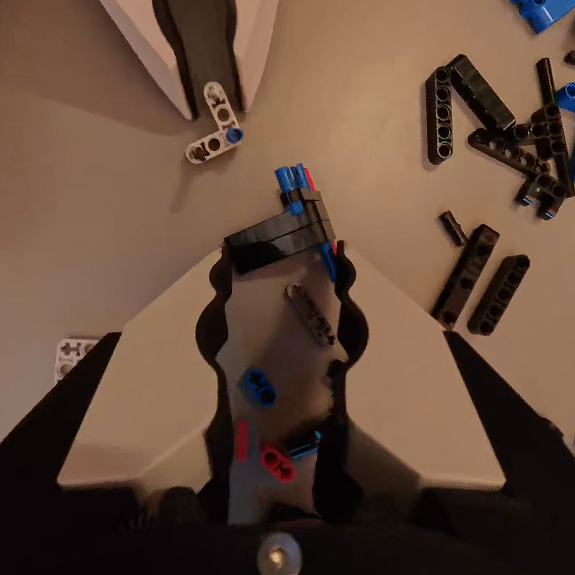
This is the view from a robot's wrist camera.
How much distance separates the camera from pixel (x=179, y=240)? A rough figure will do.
6 in
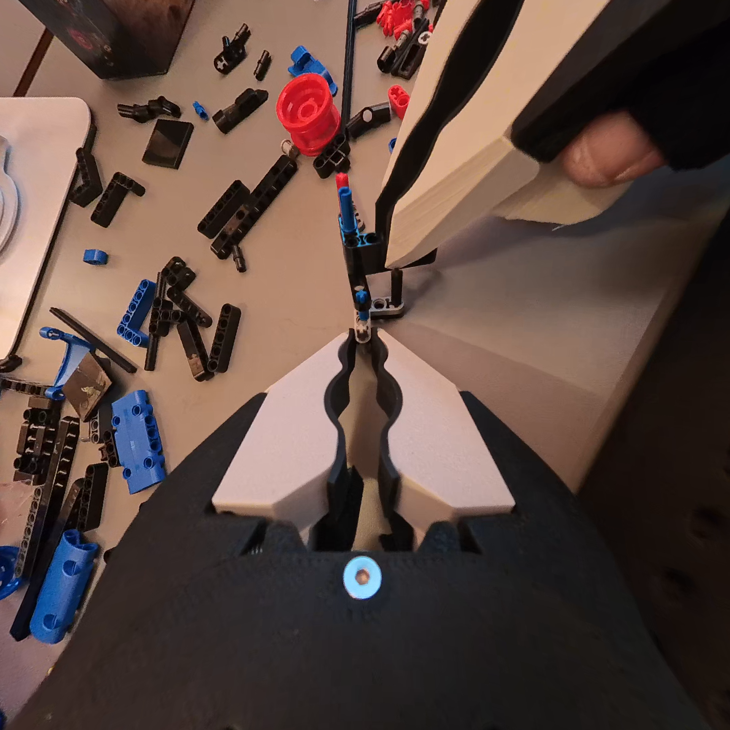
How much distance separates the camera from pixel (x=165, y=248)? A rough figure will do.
8 in
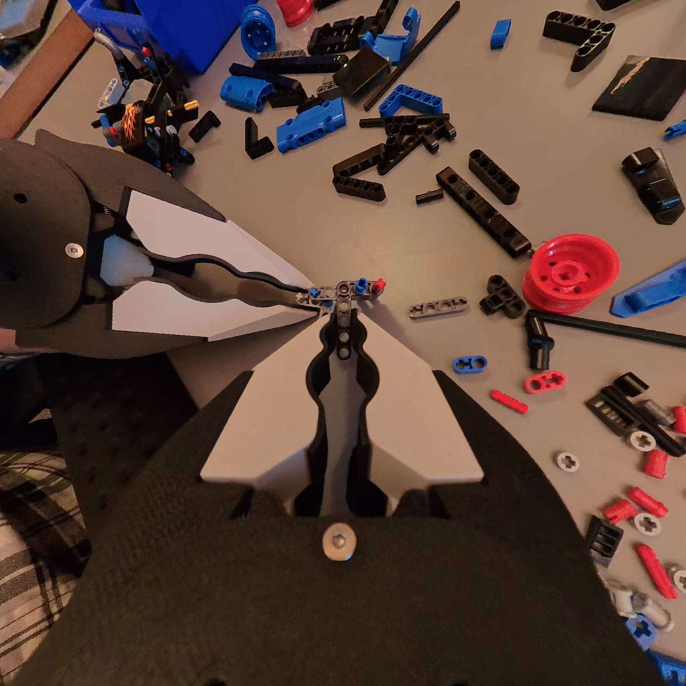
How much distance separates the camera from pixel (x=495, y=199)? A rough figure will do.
6 in
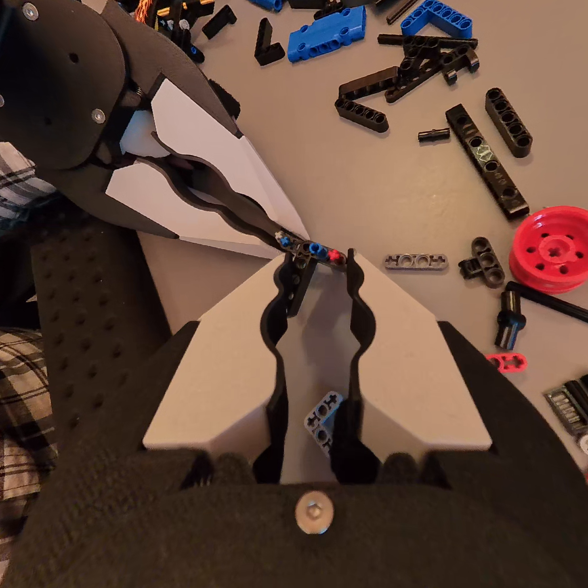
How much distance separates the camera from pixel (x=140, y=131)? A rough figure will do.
7 in
